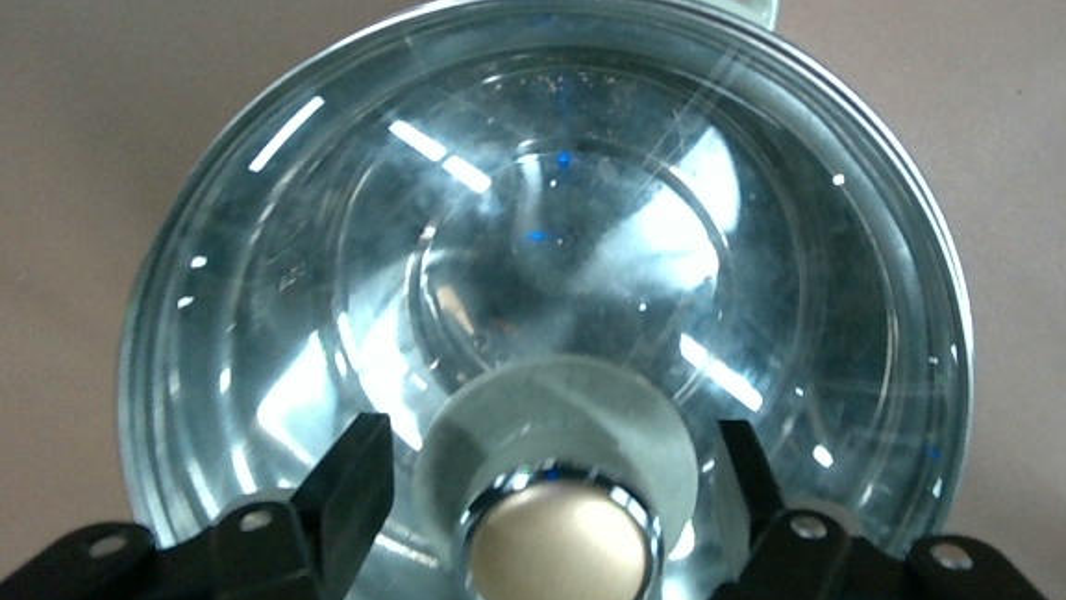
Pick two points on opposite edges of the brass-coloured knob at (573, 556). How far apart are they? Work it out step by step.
Physical span ≈ 4.1 cm
Opposite edges: (467, 556), (652, 556)
Span in the image = 652 - 467 = 185 px
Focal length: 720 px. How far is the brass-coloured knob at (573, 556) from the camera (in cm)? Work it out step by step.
Depth = focal length × physical span / span in the image = 720 × 4.1 / 185 = 16.0 cm
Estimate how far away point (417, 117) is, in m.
0.23
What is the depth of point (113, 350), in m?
0.33
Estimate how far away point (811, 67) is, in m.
0.19
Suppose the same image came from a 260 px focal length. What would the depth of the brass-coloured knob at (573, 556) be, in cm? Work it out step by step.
Depth = focal length × physical span / span in the image = 260 × 4.1 / 185 = 5.8 cm
